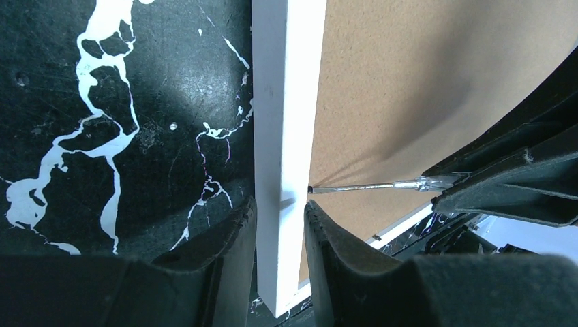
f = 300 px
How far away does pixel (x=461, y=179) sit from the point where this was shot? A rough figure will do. 18 cm.
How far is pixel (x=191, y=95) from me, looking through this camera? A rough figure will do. 12 cm.
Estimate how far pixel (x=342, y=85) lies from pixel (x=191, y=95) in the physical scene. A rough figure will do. 7 cm.
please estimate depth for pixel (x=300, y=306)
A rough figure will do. 28 cm.
